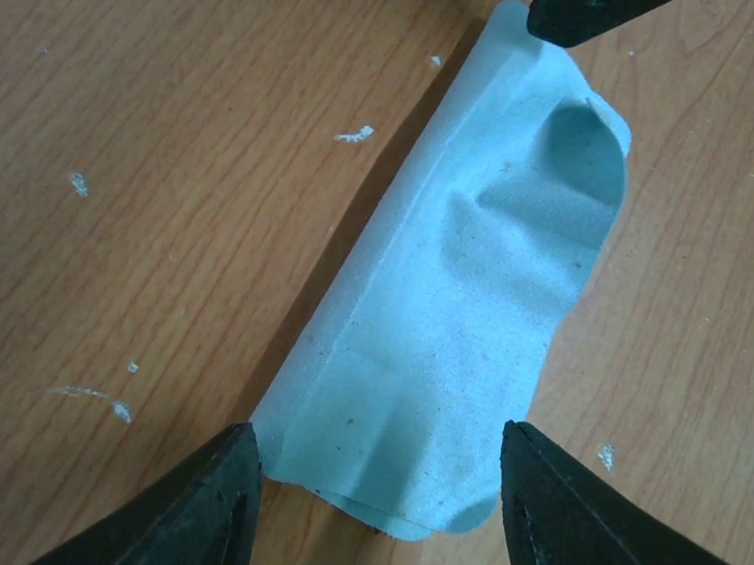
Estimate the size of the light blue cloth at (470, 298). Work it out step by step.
Real span ~ 13.6 cm
Edges: (344, 510), (594, 93)
Span in pixels = sqrt((594 - 344)**2 + (510 - 93)**2) = 486 px
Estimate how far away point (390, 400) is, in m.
0.12
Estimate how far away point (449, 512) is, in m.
0.12
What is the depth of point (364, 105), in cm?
12.6
